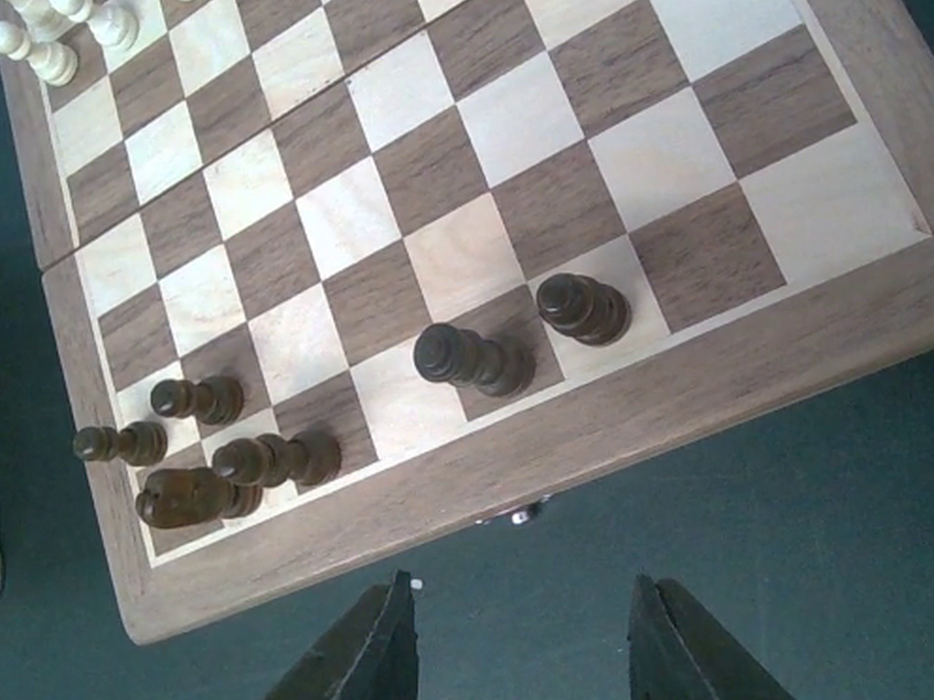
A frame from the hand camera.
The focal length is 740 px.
Prompt: Find how much the pale chessmen at (53,61) is above or below the end effector axis, per the wrist camera.
[A] down 5 centimetres
[B] up 5 centimetres
Response: B

Prompt: Say how far the tool tip is from the dark pawn at (586,309).
[A] 8 centimetres
[B] 17 centimetres
Response: A

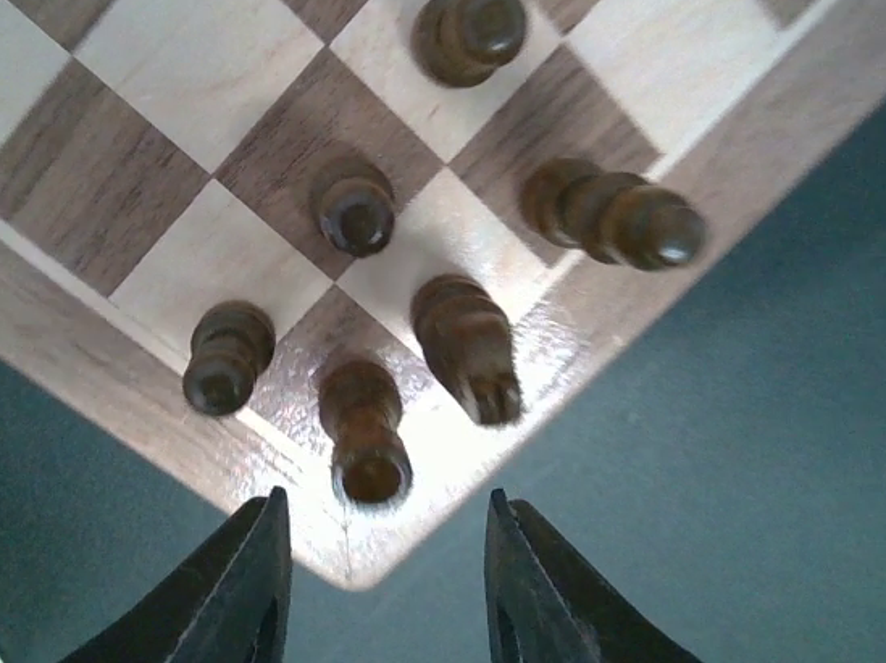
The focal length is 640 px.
Prompt: Find how much the dark pawn at (234,336) is above or below the end effector axis, per the wrist camera. Use cm. Round it.
Response: Up 2 centimetres

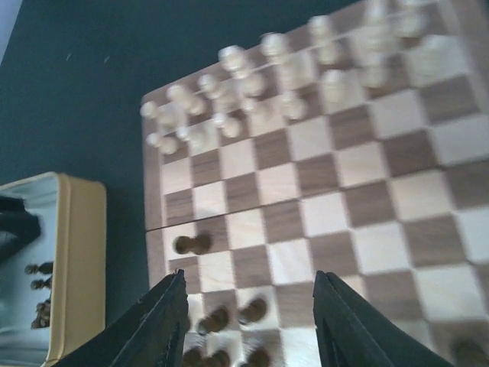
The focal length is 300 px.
Prompt: Find how much the dark-brown pawn at (216,321) is above or below the end effector axis, per the wrist camera.
[A] down 11 centimetres
[B] up 11 centimetres
Response: A

